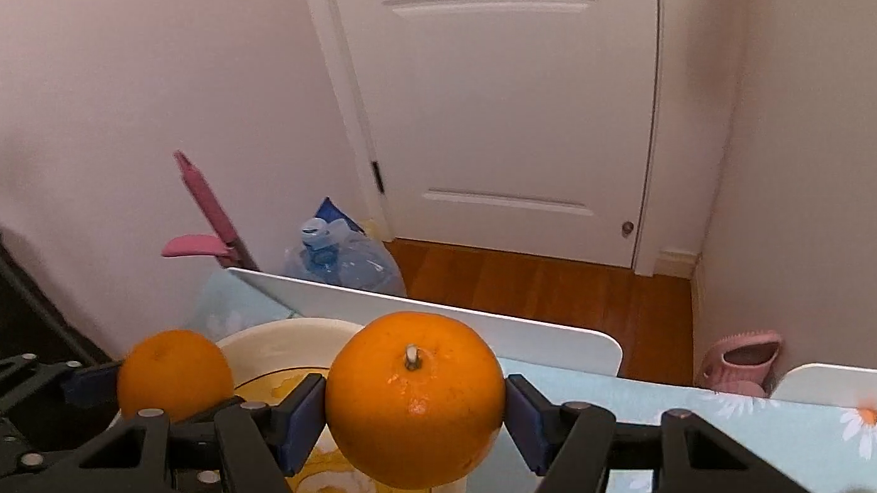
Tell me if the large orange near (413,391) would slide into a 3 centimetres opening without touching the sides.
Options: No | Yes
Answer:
No
